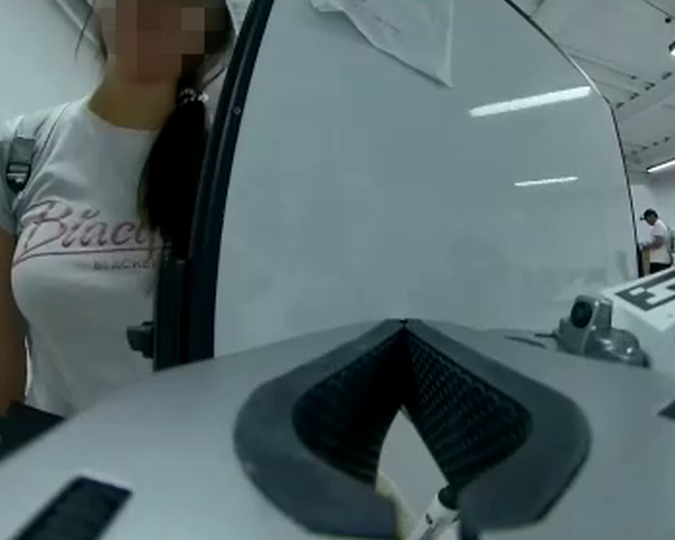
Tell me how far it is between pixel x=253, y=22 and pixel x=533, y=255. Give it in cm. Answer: 45.7 centimetres
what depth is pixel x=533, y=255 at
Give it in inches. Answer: 14.7 inches
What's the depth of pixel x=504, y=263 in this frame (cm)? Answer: 34.1 centimetres
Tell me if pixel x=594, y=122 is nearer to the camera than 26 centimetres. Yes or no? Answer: no
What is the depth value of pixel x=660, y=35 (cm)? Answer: 87.9 centimetres
